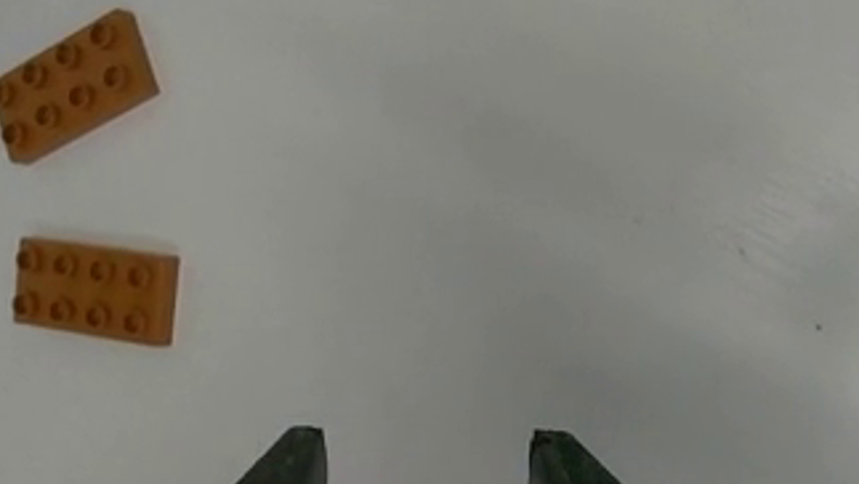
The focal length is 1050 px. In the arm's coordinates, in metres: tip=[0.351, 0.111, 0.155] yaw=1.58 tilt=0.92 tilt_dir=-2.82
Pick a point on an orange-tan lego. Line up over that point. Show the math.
Orange-tan lego: at (91, 75)
Spot straight below the gripper: (646, 374)
Gap right in the image: about -0.190 m
Gap up in the image: about 0.103 m
Image right, in the arm's axes = (cos(yaw), sin(yaw)) = (cos(1.58), sin(1.58)) = (-0.009, 1.000)
Image up, in the arm's axes = (-sin(yaw), cos(yaw)) = (-1.000, -0.009)
Move = gap right * image right + gap up * image up = -0.190 * (-0.009, 1.000) + 0.103 * (-1.000, -0.009) = (-0.101, -0.191) m
Goal = tip + move = (0.351, 0.111) + (-0.101, -0.191) = (0.250, -0.080) m
Distance to move = sqrt((-0.101)^2 + (-0.191)^2) = 0.216 m
Already lined up (within 0.02 m)? 0.216 >= 0.02, so no
